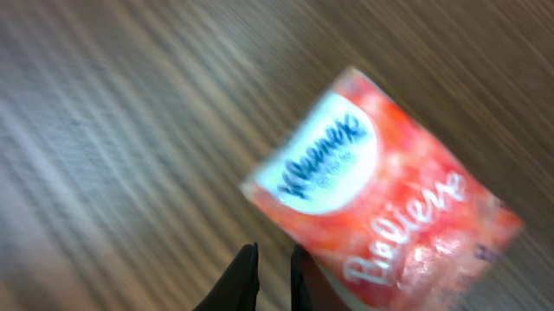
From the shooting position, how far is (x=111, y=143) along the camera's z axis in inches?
4.53

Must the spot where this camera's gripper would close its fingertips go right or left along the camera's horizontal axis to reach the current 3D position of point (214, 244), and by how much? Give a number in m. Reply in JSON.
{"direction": "left", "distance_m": 0.024}

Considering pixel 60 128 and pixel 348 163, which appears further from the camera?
pixel 60 128

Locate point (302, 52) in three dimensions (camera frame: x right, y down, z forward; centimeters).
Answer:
(1.1, -4.1, 11.2)

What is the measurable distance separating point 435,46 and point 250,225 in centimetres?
10.2

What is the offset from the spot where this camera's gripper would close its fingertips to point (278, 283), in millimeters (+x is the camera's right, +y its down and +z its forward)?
(2, 17, 18)

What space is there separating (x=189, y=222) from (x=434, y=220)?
8.9 cm

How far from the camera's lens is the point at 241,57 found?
0.369 ft

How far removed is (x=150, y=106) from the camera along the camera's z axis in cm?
11.4

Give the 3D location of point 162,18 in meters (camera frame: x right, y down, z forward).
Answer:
(-0.046, -0.056, 0.114)

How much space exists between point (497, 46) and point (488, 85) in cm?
1.6

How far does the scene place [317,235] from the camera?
8.6 cm

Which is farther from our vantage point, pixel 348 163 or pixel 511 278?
pixel 511 278

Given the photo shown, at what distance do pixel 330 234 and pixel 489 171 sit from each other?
0.242 ft

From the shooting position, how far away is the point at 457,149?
0.359ft

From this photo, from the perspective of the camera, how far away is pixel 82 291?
11.6cm

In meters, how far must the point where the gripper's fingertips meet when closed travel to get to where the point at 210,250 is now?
0.032

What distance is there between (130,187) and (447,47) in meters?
0.139

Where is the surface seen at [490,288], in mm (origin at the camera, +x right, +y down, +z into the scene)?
(85, 53, 110)

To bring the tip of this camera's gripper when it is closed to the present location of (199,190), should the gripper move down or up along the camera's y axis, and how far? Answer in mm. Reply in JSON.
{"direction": "up", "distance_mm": 20}

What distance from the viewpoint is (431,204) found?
8.5 cm

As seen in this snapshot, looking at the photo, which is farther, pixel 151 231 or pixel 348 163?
pixel 151 231

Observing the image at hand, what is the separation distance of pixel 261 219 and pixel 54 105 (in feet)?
0.323

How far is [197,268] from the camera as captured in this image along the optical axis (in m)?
0.114

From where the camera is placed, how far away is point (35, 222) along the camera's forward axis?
4.59 inches
